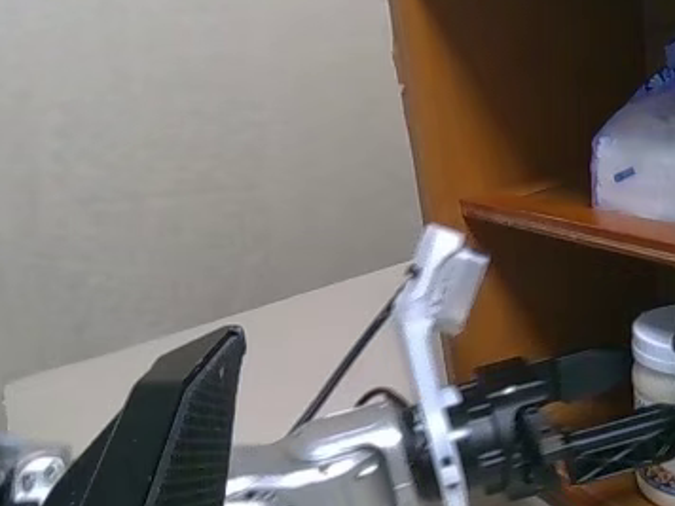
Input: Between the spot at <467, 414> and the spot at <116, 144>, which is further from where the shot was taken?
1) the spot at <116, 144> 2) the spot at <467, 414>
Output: 1)
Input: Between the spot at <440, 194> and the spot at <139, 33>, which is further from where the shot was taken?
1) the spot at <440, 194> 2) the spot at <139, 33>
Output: 2)
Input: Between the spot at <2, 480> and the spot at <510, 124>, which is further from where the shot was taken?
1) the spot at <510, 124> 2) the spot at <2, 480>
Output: 1)
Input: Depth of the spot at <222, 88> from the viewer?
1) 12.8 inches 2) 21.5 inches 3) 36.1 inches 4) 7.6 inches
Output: 3)
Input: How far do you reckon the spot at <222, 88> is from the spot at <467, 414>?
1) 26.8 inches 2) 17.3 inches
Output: 1)
